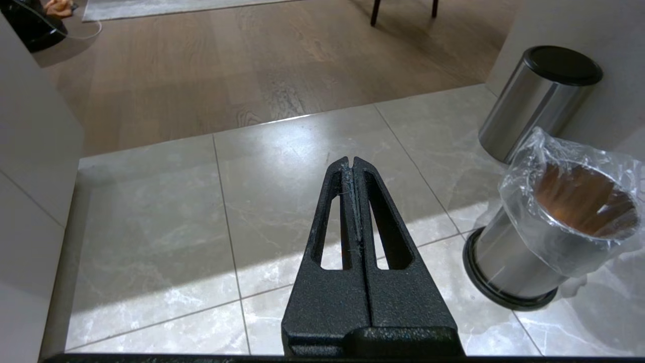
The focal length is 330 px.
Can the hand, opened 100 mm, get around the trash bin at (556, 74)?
nope
